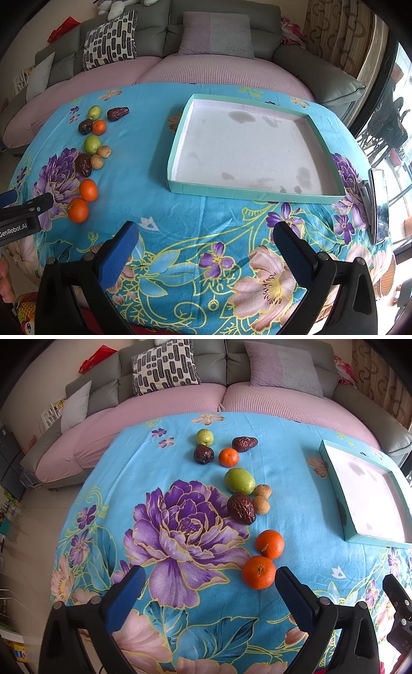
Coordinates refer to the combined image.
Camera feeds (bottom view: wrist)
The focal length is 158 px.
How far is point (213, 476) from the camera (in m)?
0.262
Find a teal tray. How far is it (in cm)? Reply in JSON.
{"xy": [334, 486], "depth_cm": 21.3}
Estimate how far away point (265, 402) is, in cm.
42.2
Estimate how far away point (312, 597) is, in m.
0.066
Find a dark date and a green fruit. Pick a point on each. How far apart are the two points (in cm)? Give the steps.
Dark date: pixel (241, 508), depth ≈ 19.8 cm
Green fruit: pixel (240, 480), depth ≈ 22.0 cm
Difference in the image plane ≈ 4.2 cm
Depth difference = 22.0 − 19.8 = 2.2 cm
Total distance = √(difference in the image plane² + depth difference²) = √(4.2² + 2.2²) = 4.7 cm
